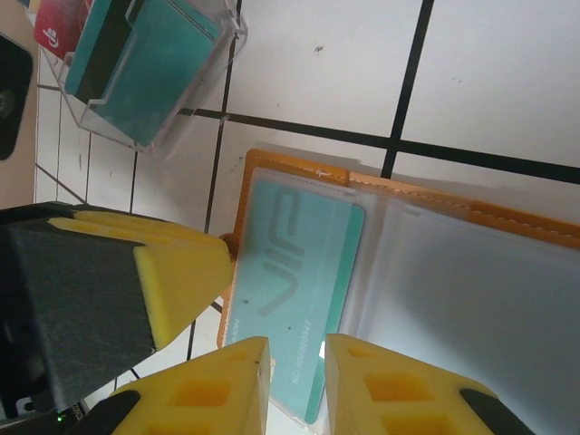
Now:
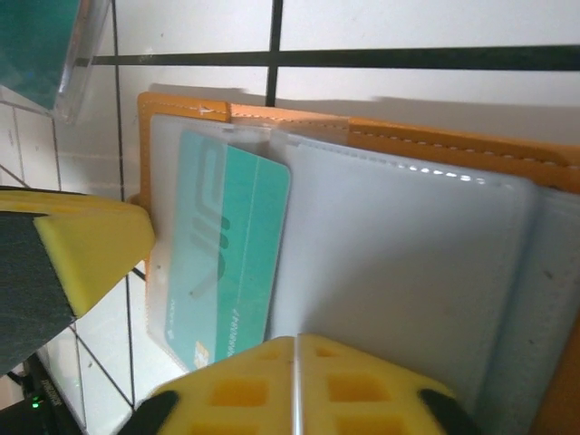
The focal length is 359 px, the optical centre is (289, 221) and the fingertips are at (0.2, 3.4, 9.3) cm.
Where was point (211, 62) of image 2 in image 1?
[327, 135]
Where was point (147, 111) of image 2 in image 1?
[253, 164]
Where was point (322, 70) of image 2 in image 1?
[441, 160]
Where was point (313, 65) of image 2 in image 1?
[433, 156]
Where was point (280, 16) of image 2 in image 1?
[404, 114]
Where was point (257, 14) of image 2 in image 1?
[381, 108]
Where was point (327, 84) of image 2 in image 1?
[447, 171]
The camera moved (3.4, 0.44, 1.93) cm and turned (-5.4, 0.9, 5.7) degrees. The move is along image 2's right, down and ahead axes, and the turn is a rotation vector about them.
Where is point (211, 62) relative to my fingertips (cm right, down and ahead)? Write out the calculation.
Match in image 1: (327, 135)
Lens distortion: small
Without the rotation = (327, 135) rotated by (5.4, -0.9, -5.7) degrees = (312, 95)
Parallax in x = 312 - 211 = 101 px
Pixels from centre = 312 - 289 = 23 px
Depth = (focal length * move right - pixels from centre * move ahead) / parallax = (359 * 3.4 - 23 * 1.93) / 101 = (1220.6 - 44.39) / 101 = 1176.21 / 101 = 11.6 cm
Right of the camera = (x - centre x) * depth / focal length = (211 - 289) * 11.6 / 359 = -2.5 cm
Down from the camera = (y - centre y) * depth / focal length = (62 - 221) * 11.6 / 359 = -5.1 cm
Offset = (right, down, depth) - fingertips = (-2.5, -5.1, 11.6) - (0.2, 3.4, 9.3) = (-2.7, -8.5, 2.3) cm
Between the fingers? no
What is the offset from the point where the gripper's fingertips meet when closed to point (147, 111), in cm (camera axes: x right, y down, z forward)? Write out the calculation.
Match in image 1: (253, 164)
Lens distortion: small
Without the rotation = (253, 164) rotated by (5.4, -0.9, -5.7) degrees = (239, 133)
Parallax in x = 239 - 147 = 92 px
Pixels from centre = 239 - 289 = -50 px
Depth = (focal length * move right - pixels from centre * move ahead) / parallax = (359 * 3.4 - (-50) * 1.93) / 92 = (1220.6 - (-96.5)) / 92 = 1317.1 / 92 = 14.3 cm
Right of the camera = (x - centre x) * depth / focal length = (147 - 289) * 14.3 / 359 = -5.7 cm
Down from the camera = (y - centre y) * depth / focal length = (111 - 221) * 14.3 / 359 = -4.4 cm
Offset = (right, down, depth) - fingertips = (-5.7, -4.4, 14.3) - (0.2, 3.4, 9.3) = (-5.9, -7.8, 5.0) cm
Between the fingers? no
